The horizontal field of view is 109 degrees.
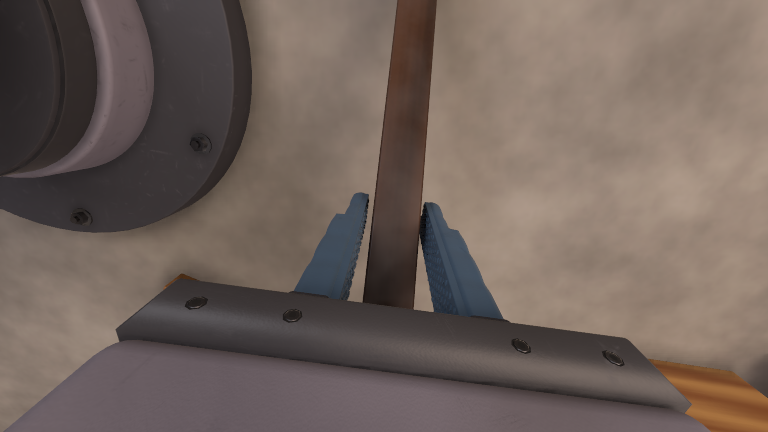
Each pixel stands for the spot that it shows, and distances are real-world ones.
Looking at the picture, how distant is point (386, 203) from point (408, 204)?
0.045ft

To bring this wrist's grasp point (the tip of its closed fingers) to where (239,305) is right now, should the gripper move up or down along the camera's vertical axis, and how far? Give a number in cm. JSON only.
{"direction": "down", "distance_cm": 2.5}

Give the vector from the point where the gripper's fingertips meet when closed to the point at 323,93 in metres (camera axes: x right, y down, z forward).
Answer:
(-0.087, -0.158, 0.156)

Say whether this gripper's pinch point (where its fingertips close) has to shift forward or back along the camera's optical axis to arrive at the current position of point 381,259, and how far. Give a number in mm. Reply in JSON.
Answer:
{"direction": "back", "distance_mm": 44}

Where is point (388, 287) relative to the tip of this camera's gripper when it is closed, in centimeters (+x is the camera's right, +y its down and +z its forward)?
(-0.5, 4.4, -4.7)

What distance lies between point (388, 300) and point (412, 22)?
0.643 feet

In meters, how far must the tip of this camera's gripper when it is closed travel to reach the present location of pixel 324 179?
0.224

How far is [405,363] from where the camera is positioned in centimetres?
6.1

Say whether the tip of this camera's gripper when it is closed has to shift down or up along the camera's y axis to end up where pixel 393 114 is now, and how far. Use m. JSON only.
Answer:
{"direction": "up", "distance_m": 0.065}

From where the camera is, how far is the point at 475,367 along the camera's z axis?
0.063 m

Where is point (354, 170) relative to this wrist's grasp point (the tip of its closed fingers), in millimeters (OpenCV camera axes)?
(-50, -63, 190)

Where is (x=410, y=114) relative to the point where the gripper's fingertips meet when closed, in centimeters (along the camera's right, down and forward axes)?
(1.0, -6.6, -2.2)

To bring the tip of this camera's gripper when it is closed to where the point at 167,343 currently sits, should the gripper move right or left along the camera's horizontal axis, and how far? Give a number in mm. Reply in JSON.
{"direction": "left", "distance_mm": 55}

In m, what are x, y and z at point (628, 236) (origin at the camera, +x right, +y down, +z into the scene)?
(0.371, 0.031, 0.422)

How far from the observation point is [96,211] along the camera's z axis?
38.3 cm

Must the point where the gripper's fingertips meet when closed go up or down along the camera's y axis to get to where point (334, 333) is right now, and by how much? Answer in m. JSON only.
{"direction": "down", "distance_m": 0.031}

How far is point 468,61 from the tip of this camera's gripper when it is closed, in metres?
0.254

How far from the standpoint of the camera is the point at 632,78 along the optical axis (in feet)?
1.140

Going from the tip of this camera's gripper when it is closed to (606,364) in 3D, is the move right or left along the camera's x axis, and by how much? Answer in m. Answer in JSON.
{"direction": "right", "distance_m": 0.047}
